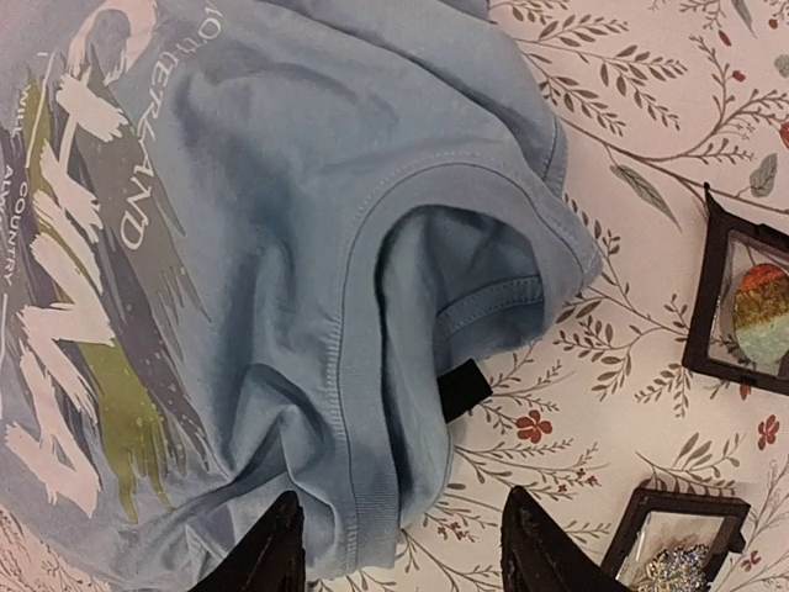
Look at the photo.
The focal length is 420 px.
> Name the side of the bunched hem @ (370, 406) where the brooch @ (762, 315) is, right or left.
Right
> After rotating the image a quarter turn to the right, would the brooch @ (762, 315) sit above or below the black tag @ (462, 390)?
Below
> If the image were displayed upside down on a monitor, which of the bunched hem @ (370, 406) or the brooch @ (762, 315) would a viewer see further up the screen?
The bunched hem
